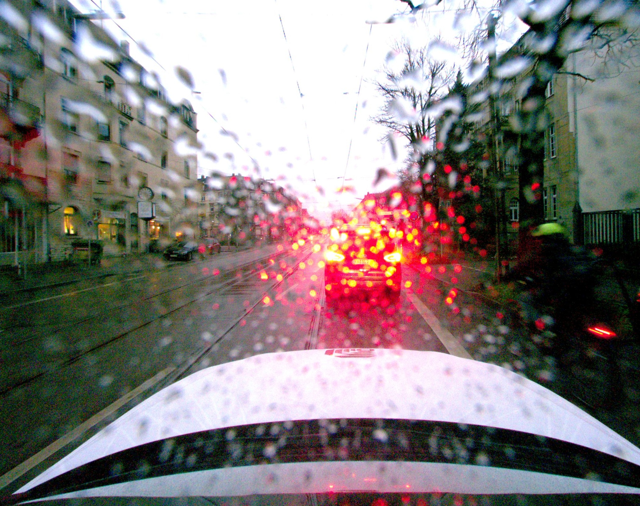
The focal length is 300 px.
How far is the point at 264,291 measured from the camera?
871 centimetres

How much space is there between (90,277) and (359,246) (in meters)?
13.2

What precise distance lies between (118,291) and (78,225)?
1688 centimetres

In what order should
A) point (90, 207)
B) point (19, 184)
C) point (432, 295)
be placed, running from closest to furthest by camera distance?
point (432, 295)
point (19, 184)
point (90, 207)

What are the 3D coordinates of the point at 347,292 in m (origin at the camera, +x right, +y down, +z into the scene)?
(0.65, 0.84, 6.75)

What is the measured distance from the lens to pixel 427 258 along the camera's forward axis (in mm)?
15283

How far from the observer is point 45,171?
19.9 meters

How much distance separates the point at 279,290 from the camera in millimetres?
8623

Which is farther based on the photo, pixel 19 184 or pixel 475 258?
pixel 19 184

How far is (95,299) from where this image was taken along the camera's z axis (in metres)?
8.71

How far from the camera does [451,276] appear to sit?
428 inches

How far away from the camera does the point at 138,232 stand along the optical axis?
29.1m

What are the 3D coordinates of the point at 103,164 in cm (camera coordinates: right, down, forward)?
(-1592, -658, 2385)

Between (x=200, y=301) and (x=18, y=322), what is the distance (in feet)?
10.6

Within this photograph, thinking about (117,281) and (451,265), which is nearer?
(117,281)

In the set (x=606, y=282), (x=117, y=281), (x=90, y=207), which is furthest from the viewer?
(x=90, y=207)

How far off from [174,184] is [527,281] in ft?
124

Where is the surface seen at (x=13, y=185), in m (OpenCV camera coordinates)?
(-15.65, -3.46, 17.00)

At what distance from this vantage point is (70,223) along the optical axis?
26.2 m

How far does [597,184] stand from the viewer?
1682 centimetres

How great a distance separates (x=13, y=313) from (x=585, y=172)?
83.4 ft

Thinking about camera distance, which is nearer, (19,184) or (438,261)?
(438,261)

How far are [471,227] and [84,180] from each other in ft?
86.0
